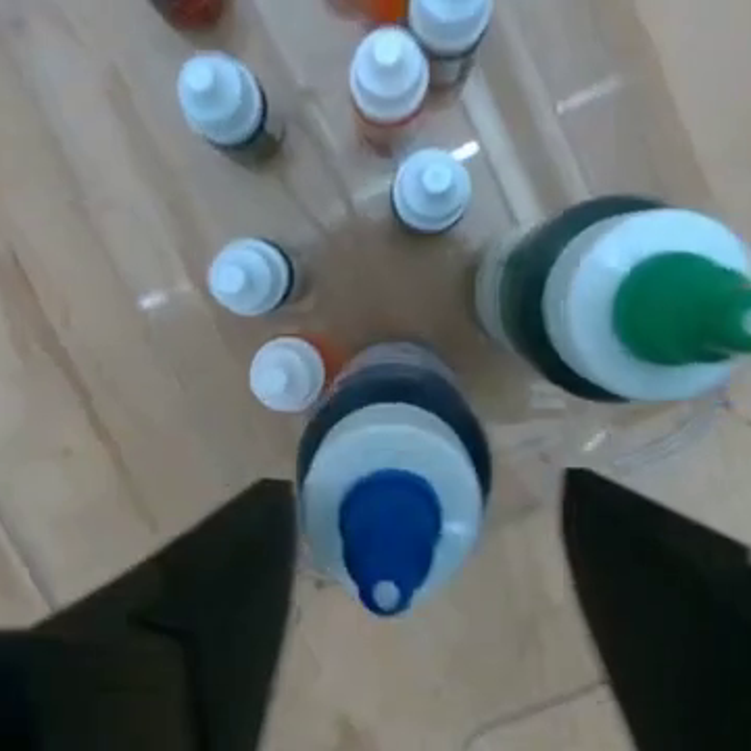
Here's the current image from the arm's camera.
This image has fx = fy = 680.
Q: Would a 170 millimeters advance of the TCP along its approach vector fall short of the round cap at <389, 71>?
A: no
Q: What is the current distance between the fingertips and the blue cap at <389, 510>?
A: My estimate: 2.2 centimeters.
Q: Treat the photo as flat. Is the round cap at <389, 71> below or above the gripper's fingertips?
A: The round cap at <389, 71> appears above the gripper's fingertips in the photo.
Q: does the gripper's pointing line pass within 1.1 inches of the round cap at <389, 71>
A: no
